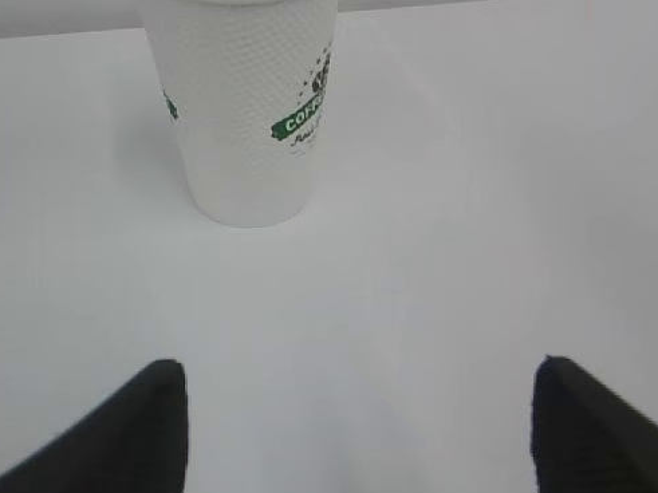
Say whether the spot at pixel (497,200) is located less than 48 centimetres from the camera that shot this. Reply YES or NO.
YES
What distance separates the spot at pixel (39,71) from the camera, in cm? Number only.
39.2
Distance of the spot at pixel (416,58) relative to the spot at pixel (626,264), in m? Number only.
0.199
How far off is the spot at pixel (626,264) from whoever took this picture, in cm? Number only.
30.1
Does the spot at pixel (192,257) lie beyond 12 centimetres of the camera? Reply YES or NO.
YES
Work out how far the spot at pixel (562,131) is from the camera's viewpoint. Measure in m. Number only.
0.376
